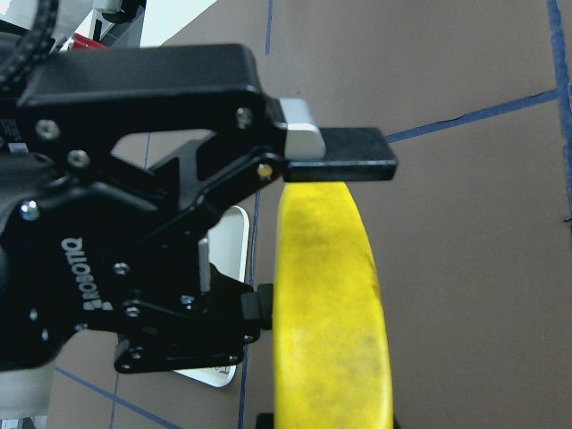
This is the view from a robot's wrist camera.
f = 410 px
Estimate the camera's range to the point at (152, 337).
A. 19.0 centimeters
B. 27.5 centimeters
A
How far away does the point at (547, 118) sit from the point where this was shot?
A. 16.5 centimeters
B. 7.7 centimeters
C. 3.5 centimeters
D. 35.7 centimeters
D
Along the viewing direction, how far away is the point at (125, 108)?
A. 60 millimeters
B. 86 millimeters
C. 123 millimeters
C
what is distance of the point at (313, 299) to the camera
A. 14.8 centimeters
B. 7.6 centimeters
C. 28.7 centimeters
A
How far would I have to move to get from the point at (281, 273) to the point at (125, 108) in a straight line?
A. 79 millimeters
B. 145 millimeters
A
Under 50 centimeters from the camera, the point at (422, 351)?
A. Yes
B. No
A
